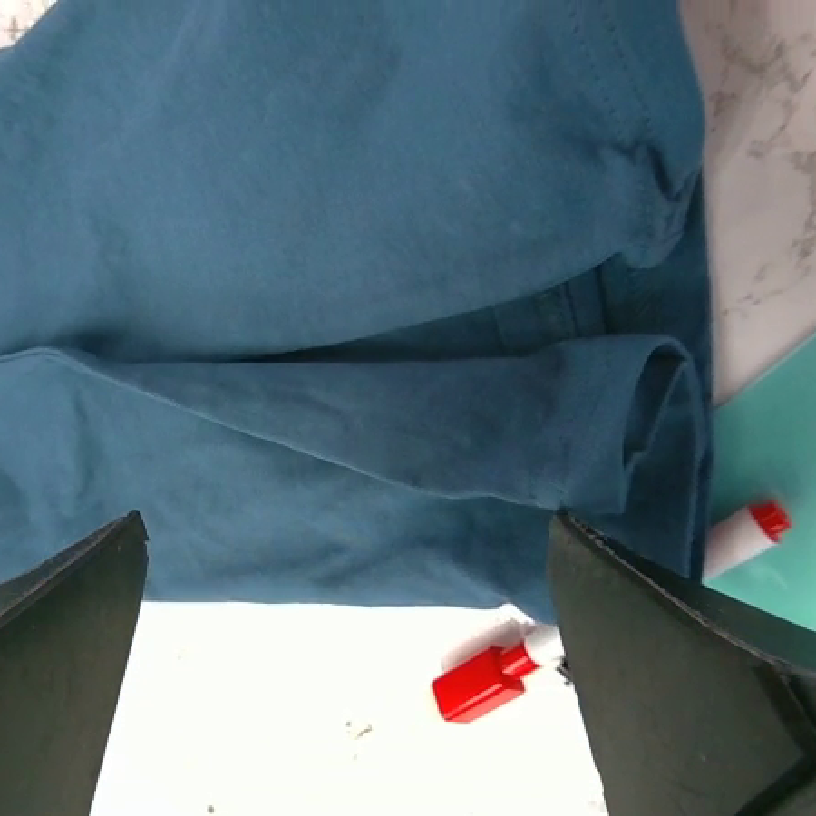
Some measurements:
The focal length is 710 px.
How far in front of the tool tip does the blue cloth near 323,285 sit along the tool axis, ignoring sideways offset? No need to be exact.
Looking down the gripper's axis, the fingertips are behind the blue cloth near 323,285 by 87 mm.
